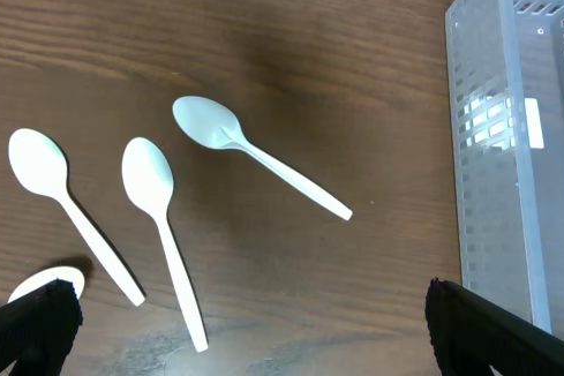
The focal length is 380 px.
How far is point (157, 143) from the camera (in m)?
0.301
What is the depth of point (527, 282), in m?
0.210
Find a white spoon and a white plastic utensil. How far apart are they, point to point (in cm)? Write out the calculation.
White spoon: at (147, 172), depth: about 29.3 cm
White plastic utensil: at (36, 156), depth: about 29.2 cm
Difference in the image plane: about 8.8 cm
Depth difference = 29.3 - 29.2 = 0.1 cm
Straight-line distance = sqrt(difference in the image plane^2 + depth difference^2) = sqrt(8.8^2 + 0.1^2) = 8.8 cm
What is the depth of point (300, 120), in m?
0.312
